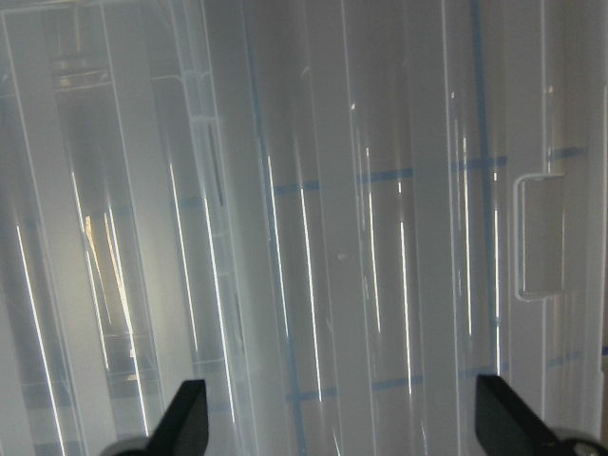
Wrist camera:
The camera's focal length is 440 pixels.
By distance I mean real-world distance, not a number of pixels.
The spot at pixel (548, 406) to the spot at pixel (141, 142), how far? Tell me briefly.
21.6 in or so.
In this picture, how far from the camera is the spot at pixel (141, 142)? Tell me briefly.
Estimated at 17.7 in.
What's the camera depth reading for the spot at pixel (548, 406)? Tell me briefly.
Approximately 20.5 in.
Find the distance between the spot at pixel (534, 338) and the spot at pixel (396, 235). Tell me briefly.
It's about 8.0 in.
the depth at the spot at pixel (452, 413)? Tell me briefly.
It's roughly 20.3 in from the lens.
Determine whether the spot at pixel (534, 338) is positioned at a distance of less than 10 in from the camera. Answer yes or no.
No
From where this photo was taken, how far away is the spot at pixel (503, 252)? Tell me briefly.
Around 19.2 in.
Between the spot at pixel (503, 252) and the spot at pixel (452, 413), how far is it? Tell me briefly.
The distance is about 7.8 in.
